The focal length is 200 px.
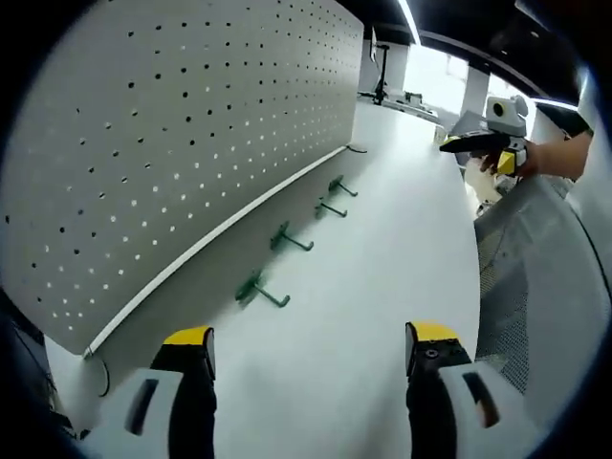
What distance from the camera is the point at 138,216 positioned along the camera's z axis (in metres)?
0.141

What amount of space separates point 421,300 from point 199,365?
0.715 ft

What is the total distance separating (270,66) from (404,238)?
295 mm

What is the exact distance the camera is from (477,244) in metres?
0.276

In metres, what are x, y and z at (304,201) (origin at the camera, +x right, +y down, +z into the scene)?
(-0.007, -0.051, 0.316)

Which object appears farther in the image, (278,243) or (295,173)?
(295,173)

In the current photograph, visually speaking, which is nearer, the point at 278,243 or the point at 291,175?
the point at 278,243

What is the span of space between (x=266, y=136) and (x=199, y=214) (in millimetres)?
137

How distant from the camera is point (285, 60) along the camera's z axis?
19.8 cm

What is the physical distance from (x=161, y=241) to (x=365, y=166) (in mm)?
416

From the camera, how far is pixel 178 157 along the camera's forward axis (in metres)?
0.157

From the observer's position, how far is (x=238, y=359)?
145mm

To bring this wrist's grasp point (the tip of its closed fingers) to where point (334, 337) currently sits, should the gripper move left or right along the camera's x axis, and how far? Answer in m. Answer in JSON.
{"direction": "right", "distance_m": 0.026}

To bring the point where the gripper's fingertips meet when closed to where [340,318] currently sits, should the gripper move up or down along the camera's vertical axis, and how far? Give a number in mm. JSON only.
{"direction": "down", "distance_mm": 31}

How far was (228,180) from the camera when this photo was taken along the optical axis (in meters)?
0.231

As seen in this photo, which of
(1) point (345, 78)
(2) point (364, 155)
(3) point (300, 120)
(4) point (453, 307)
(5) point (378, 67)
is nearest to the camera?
(4) point (453, 307)

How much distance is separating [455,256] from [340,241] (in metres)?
0.181

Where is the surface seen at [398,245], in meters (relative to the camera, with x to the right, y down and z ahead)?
(0.121, 0.015, 0.256)

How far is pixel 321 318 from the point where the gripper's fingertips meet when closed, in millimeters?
66

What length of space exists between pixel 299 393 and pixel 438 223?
0.322 meters

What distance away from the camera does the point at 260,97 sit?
0.205 metres

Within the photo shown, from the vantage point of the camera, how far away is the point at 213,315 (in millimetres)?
173

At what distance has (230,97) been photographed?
0.171m

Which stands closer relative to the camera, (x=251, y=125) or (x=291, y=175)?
(x=251, y=125)

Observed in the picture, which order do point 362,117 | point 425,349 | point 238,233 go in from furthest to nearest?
1. point 362,117
2. point 238,233
3. point 425,349

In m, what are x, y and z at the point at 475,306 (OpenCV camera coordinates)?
(0.215, 0.093, 0.182)

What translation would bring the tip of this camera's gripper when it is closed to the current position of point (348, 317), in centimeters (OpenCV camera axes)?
(4.1, 3.1, 5.7)
